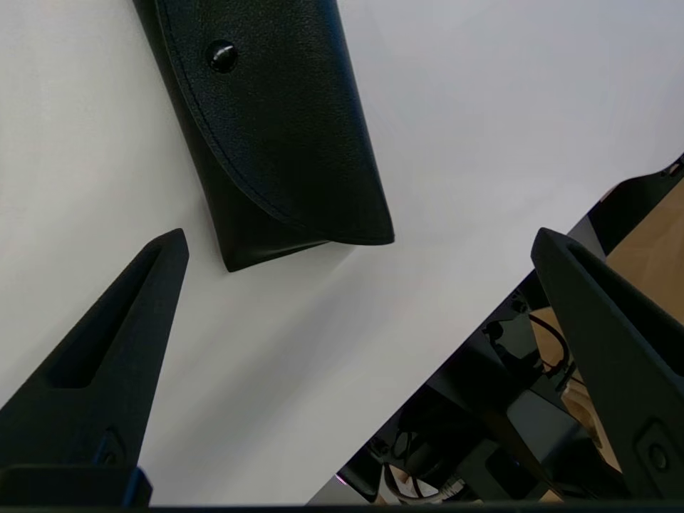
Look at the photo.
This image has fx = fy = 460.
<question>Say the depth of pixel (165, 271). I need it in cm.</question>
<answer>10.3</answer>
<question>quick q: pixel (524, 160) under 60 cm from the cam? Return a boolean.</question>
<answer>true</answer>
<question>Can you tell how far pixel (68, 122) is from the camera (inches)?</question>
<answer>6.5</answer>
